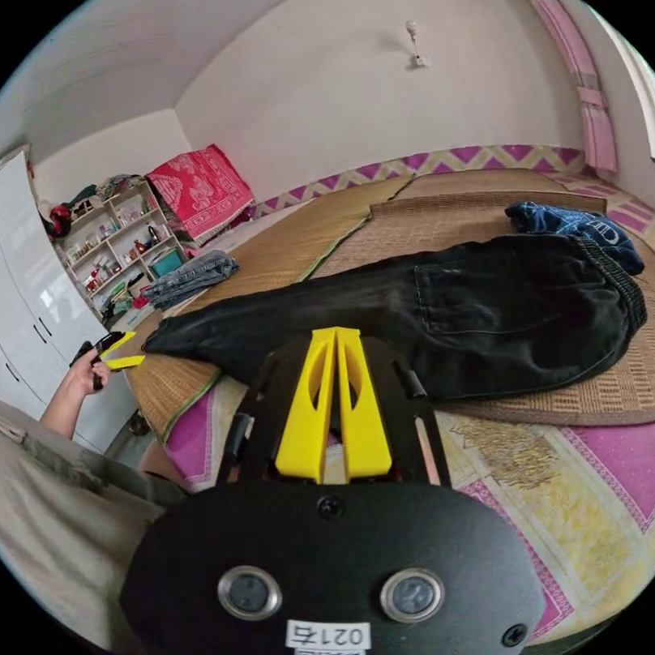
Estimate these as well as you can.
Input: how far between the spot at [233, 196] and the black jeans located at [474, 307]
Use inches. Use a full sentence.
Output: Taking depth into account, the spot at [233, 196] and the black jeans located at [474, 307] are 112.6 inches apart.
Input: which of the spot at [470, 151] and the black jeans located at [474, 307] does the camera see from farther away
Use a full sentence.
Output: Checking the spot at [470, 151] against the black jeans located at [474, 307], the farther from the camera turns out to be the spot at [470, 151].
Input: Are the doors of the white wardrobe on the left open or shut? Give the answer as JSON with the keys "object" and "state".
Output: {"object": "white wardrobe doors", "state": "shut"}
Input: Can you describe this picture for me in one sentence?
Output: A gripper with yellow jaws faces a pair of black pants laid out on a woven mat in a bedroom, while a person's hand on the left holds another yellow-jawed gripper.
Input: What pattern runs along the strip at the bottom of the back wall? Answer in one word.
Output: Zigzag
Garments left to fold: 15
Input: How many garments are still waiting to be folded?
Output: There are 15 garments left to fold.
